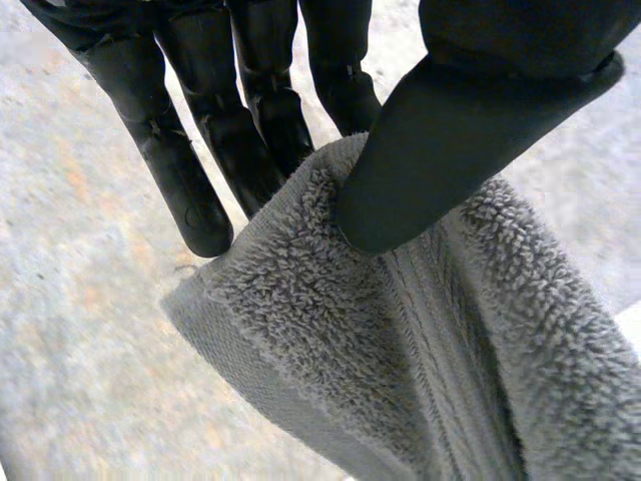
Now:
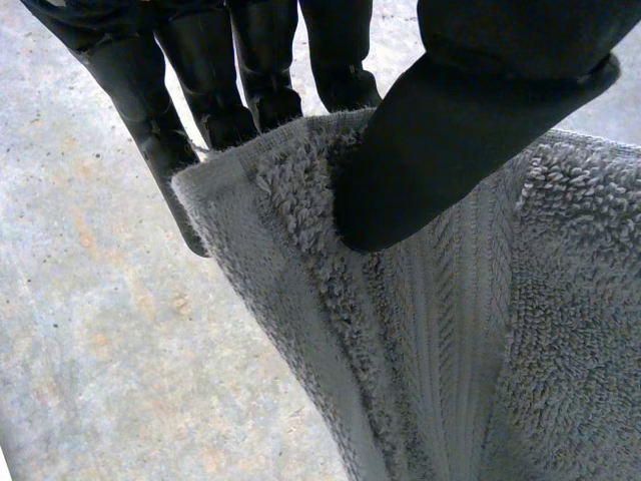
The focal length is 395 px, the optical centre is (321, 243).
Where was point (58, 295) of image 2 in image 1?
[43, 241]
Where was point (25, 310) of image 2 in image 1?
[6, 257]
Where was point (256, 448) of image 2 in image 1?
[266, 428]
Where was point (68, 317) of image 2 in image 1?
[54, 267]
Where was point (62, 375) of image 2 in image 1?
[49, 333]
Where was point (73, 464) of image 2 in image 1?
[62, 430]
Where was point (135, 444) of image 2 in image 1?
[131, 413]
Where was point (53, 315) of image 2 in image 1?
[37, 264]
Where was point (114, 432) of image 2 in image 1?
[107, 399]
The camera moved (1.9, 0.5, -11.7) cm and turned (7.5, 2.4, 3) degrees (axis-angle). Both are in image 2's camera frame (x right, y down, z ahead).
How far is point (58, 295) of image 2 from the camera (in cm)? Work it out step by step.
Match in image 1: (43, 241)
Lens distortion: small
With the camera's turn undone = (43, 241) rotated by (-7.5, -2.4, -3) degrees = (16, 309)
Disparity in x = 16 - 58 = -42 px
Pixels from centre = 16 - 321 = -305 px
Depth = (focal length * move right - pixels from centre * move ahead) / disparity = (395 * 1.9 - (-305) * (-11.7)) / (-42) = (750.5 - 3568.5) / (-42) = -2818 / (-42) = 67.1 cm
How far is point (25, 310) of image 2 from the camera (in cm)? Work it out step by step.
Match in image 1: (6, 257)
Lens distortion: small
With the camera's turn undone = (6, 257) rotated by (-7.5, -2.4, -3) degrees = (-25, 329)
Disparity in x = -25 - 25 = -50 px
Pixels from centre = -25 - 321 = -346 px
Depth = (focal length * move right - pixels from centre * move ahead) / disparity = (395 * 1.9 - (-346) * (-11.7)) / (-50) = (750.5 - 4048.2) / (-50) = -3297.7 / (-50) = 66.0 cm
